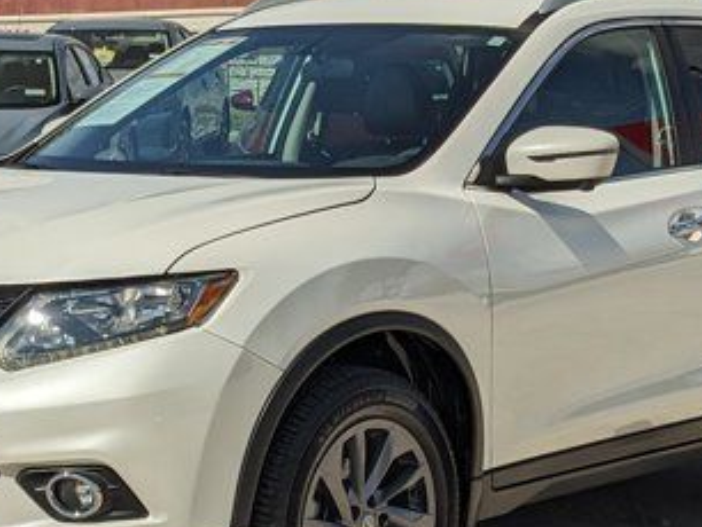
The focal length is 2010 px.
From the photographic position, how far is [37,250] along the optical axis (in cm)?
457

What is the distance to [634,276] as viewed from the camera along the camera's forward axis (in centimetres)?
555

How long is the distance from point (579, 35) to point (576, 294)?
31.7 inches

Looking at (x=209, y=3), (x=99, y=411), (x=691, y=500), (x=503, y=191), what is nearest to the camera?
(x=99, y=411)

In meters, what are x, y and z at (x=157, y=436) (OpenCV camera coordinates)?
(-0.43, 0.38, 4.41)

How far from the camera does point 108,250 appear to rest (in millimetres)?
4540

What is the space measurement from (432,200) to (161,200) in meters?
0.70

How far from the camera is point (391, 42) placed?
5.75 meters

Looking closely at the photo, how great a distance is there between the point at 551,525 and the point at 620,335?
1.21m

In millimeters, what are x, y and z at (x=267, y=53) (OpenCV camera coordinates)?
(-249, -624, 5996)

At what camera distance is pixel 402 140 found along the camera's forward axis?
535 cm

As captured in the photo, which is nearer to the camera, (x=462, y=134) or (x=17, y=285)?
(x=17, y=285)

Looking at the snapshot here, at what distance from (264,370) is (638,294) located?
1428mm

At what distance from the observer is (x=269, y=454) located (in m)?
4.63

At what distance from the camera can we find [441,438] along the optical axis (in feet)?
16.4

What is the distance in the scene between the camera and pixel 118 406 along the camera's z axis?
14.4ft

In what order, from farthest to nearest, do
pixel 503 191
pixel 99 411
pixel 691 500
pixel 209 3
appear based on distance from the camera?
pixel 209 3, pixel 691 500, pixel 503 191, pixel 99 411

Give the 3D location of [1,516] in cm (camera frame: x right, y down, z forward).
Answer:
(-78, 56, 445)

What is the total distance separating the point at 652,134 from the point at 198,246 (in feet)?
5.92

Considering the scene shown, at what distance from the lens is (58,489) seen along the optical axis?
175 inches

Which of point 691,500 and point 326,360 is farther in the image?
point 691,500

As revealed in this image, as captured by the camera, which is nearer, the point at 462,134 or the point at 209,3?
the point at 462,134

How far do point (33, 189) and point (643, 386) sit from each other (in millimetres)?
1780
